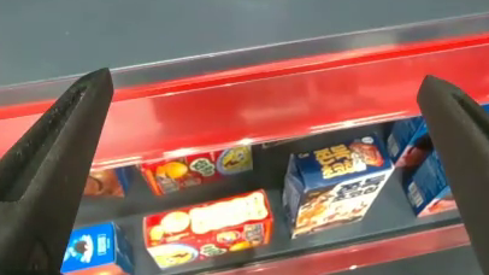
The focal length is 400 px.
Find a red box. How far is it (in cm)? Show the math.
Pixel: (194, 232)
Edges: (145, 244), (271, 214)
Span in pixels = sqrt((271 - 145)**2 + (244 - 214)**2) = 130 px
Actual span ~ 14.9 cm
Distance = focal length * actual span / span in pixels = 400 * 14.9 / 130 = 45.8 cm
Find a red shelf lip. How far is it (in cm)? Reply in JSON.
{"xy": [275, 273], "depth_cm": 51.7}
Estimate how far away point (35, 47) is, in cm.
19.1
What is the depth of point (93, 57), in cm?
18.6
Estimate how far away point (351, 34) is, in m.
0.189
